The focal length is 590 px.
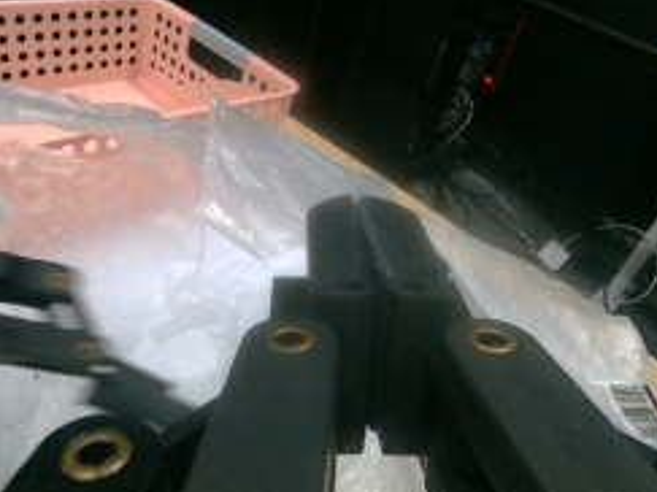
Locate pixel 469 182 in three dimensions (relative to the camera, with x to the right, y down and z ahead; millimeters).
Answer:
(472, -216, 1995)

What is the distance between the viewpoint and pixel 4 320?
6.16 inches

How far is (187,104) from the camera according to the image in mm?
538

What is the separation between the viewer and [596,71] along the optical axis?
1.67m

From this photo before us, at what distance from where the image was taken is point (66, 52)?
0.51m

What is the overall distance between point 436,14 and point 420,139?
1.654 ft

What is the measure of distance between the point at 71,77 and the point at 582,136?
5.122 feet

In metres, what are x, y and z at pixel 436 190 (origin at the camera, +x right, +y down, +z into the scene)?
(0.349, -0.181, 1.916)

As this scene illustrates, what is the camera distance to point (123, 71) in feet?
1.83

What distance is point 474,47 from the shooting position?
6.046ft

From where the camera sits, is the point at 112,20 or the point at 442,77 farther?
the point at 442,77

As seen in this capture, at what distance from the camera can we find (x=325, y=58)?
4.945 ft

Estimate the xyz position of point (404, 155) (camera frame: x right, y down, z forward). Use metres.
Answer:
(0.226, -0.274, 1.770)

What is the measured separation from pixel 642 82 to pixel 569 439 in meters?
1.75

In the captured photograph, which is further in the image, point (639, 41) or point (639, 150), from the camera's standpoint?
point (639, 150)

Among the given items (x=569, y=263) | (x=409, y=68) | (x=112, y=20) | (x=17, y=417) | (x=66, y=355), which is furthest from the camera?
(x=569, y=263)

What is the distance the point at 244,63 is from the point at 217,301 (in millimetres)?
230

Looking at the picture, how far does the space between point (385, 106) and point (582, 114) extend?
0.60 meters

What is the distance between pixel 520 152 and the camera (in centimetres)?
194.1

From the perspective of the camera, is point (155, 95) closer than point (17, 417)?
No

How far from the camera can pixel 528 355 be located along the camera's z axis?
70 millimetres

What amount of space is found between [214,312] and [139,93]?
1.021 ft

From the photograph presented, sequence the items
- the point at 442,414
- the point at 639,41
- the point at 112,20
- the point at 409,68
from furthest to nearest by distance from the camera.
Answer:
the point at 409,68 > the point at 639,41 > the point at 112,20 > the point at 442,414
